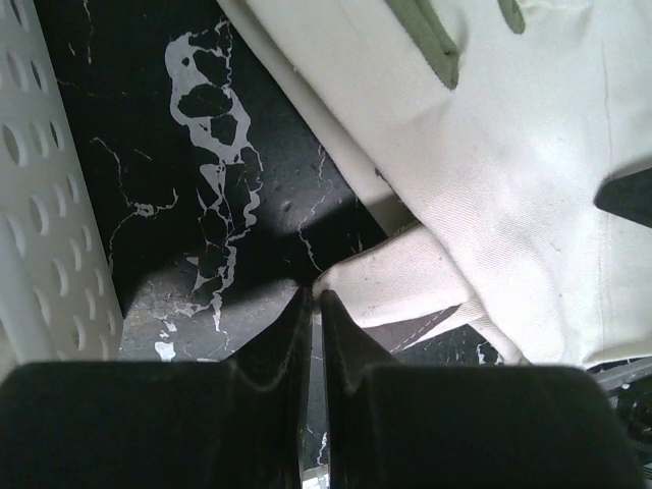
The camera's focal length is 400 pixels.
1. Give the 3D distance separating the point at (x=148, y=220) and the point at (x=391, y=110). I need it in inches.
About 3.7 inches
2. need distance the point at (x=228, y=237) to the point at (x=35, y=368)
I need it in inches.
About 4.8 inches
3. Give me the depth of the point at (x=148, y=220). I need it in inches.
About 5.7 inches
